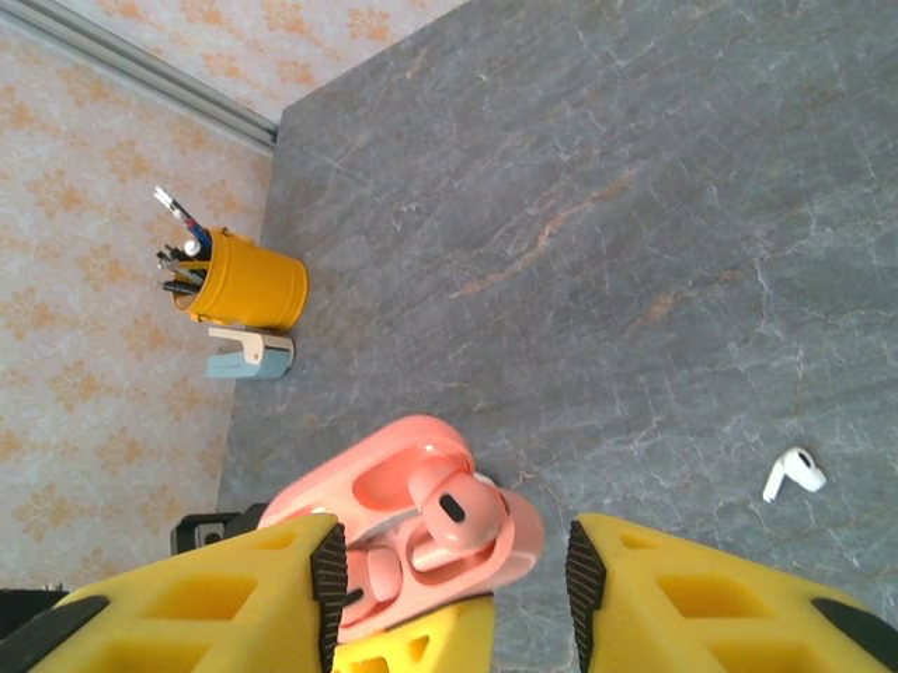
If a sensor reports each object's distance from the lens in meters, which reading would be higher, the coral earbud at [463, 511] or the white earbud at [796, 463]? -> The white earbud
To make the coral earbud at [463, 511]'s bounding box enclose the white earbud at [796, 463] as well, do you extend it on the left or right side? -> Right
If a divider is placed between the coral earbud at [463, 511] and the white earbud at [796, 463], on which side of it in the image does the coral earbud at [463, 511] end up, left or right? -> Left
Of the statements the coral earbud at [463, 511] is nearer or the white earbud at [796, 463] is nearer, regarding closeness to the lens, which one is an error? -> The white earbud is nearer
